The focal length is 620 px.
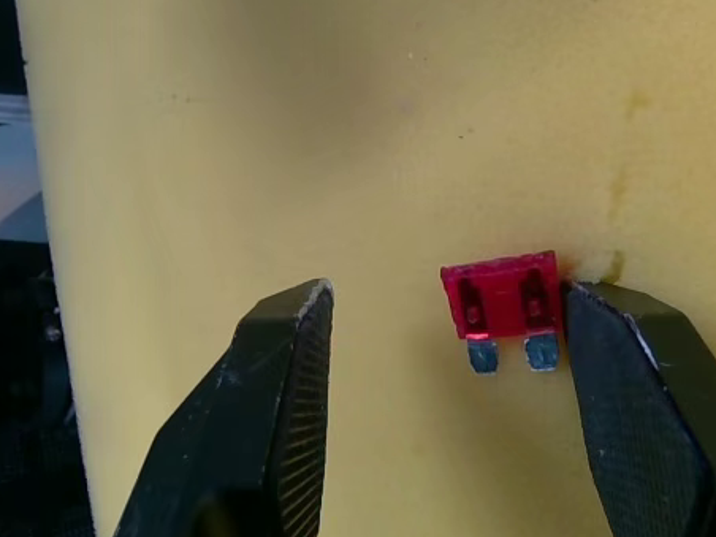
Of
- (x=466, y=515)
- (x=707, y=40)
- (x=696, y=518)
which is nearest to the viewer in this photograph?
(x=696, y=518)

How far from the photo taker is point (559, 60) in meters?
0.094

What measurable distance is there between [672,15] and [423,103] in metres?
0.043

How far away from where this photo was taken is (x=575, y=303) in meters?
0.090

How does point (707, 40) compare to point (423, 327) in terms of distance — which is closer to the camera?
point (707, 40)

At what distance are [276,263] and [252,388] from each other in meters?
0.071

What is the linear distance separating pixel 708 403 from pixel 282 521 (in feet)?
0.147

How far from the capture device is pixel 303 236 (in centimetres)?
13.2

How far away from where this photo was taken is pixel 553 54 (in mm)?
94

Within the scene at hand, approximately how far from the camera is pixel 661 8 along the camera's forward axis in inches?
3.29

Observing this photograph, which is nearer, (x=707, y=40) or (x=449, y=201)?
(x=707, y=40)

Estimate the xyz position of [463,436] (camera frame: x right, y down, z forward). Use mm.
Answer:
(18, 28, 106)

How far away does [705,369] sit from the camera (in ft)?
0.218

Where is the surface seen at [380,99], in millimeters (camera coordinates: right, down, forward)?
(4, -32, 117)

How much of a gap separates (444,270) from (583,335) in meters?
0.025

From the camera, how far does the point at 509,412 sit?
0.100 meters

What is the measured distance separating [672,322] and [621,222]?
0.020 meters

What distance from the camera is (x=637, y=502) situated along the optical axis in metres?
0.071

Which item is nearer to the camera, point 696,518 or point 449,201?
point 696,518

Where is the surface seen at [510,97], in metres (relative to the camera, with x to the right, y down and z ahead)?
(0.025, -0.028, 0.100)

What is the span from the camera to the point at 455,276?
100mm

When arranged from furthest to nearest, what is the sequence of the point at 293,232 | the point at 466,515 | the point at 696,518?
1. the point at 293,232
2. the point at 466,515
3. the point at 696,518
